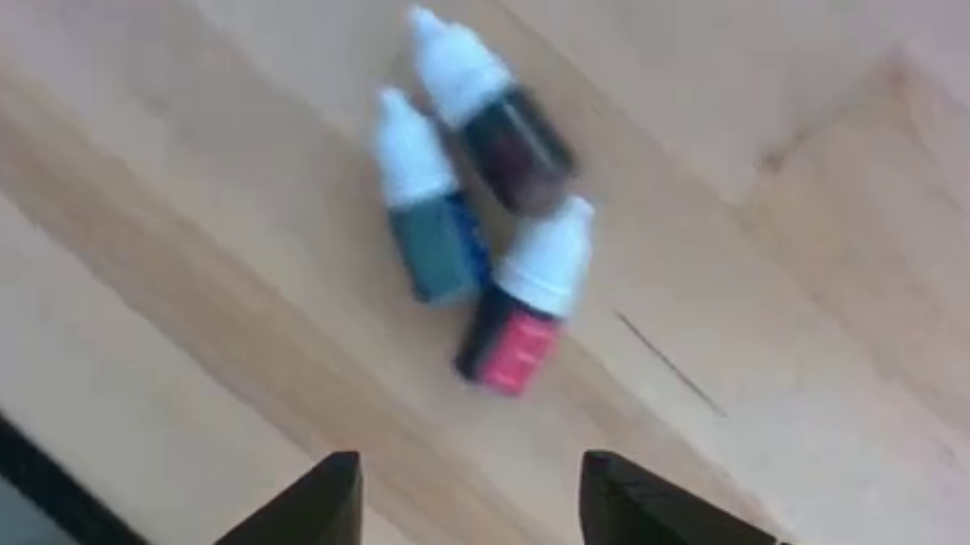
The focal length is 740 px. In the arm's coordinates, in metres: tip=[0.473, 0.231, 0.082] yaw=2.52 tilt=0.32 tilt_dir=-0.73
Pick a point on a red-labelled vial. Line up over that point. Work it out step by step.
Red-labelled vial: at (528, 302)
Where the gripper would land: (554, 352)
Error right in the picture: about -0.005 m
Error up in the picture: about 0.012 m
Picture right, in the arm's axes = (cos(yaw), sin(yaw)) = (cos(2.52), sin(2.52)) = (-0.813, 0.582)
Picture up, in the arm's axes = (-sin(yaw), cos(yaw)) = (-0.582, -0.813)
Move = error right * picture right + error up * picture up = -0.005 * (-0.813, 0.582) + 0.012 * (-0.582, -0.813) = (-0.003, -0.013) m
New position = tip + move = (0.473, 0.231) + (-0.003, -0.013) = (0.470, 0.218) m
Distance to move = sqrt((-0.003)^2 + (-0.013)^2) = 0.013 m
Lined up to begin with (within 0.02 m)? 0.013 < 0.02, so yes
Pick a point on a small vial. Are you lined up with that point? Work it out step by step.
Small vial: at (514, 144)
Where the gripper would land: (554, 352)
Error right in the picture: about -0.010 m
Error up in the picture: about 0.047 m
Picture right, in the arm's axes = (cos(yaw), sin(yaw)) = (cos(2.52), sin(2.52)) = (-0.813, 0.582)
Picture up, in the arm's axes = (-sin(yaw), cos(yaw)) = (-0.582, -0.813)
Move = error right * picture right + error up * picture up = -0.010 * (-0.813, 0.582) + 0.047 * (-0.582, -0.813) = (-0.019, -0.044) m
New position = tip + move = (0.473, 0.231) + (-0.019, -0.044) = (0.454, 0.187) m
Distance to move = sqrt((-0.019)^2 + (-0.044)^2) = 0.048 m
Lined up (within 0.02 m)? 0.048 >= 0.02, so no
